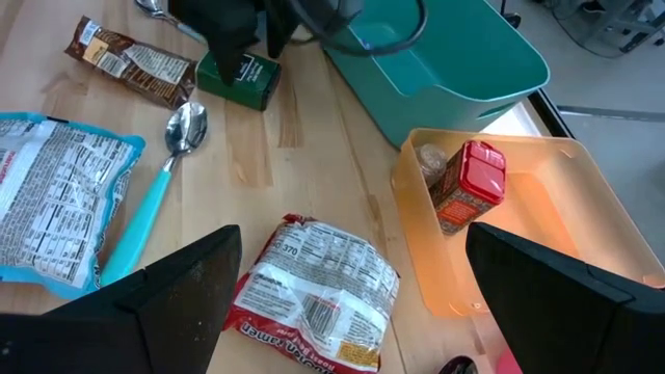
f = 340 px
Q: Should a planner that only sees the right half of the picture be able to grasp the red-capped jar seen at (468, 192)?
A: yes
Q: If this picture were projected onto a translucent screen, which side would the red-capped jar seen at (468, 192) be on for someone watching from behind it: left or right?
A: left
